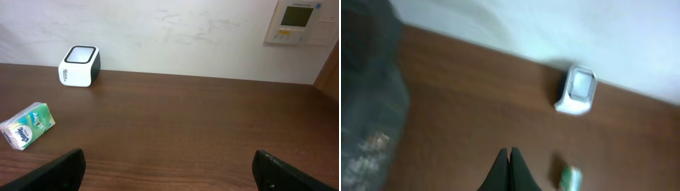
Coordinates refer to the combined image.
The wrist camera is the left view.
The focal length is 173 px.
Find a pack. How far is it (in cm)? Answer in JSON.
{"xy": [28, 125], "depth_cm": 29.1}
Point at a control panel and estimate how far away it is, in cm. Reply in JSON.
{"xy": [299, 21], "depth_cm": 53.3}
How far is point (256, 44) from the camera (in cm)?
57.4
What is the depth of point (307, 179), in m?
0.062
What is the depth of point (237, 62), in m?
0.606
